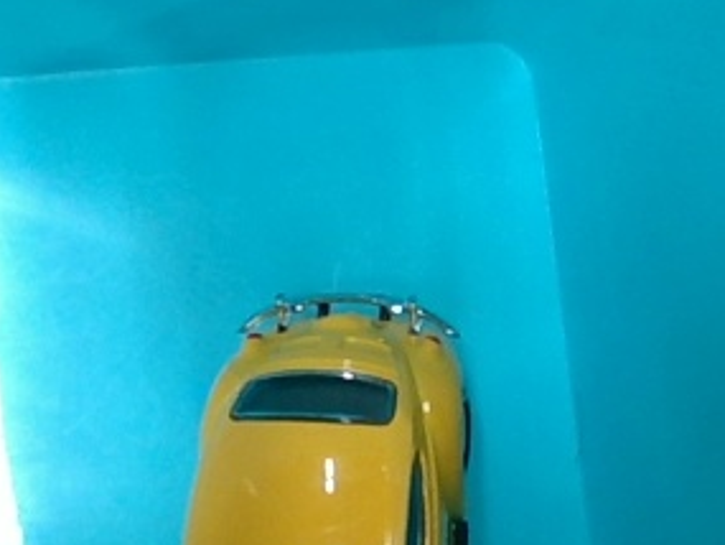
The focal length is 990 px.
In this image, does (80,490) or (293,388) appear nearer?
(293,388)

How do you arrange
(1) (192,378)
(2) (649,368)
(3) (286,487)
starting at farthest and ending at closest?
(1) (192,378), (2) (649,368), (3) (286,487)

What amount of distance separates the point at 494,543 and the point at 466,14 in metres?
0.106

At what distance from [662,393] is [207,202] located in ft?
0.309

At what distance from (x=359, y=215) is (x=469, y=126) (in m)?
0.029

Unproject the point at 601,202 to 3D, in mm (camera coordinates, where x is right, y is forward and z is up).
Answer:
(44, 183, 13)

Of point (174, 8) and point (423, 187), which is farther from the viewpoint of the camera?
point (423, 187)

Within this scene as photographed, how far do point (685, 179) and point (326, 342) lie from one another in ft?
0.201

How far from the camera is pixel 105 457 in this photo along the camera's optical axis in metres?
0.192

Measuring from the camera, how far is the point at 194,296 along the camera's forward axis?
196 millimetres

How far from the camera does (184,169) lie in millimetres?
198

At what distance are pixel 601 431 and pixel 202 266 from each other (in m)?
0.085

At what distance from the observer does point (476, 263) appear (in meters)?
0.203

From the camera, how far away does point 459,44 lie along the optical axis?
20.6 centimetres

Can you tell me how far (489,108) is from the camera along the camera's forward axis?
0.674 feet

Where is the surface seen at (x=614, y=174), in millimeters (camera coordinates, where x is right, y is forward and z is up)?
(45, 177, 17)

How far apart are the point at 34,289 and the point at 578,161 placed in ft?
0.357

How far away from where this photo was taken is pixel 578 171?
19.1 cm

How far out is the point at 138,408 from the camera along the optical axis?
0.193 metres

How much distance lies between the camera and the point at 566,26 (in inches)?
7.42

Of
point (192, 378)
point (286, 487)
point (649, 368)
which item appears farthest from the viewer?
point (192, 378)

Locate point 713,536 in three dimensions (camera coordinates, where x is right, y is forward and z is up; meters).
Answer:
(0.056, 0.156, -0.042)

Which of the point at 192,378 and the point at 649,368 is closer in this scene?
the point at 649,368
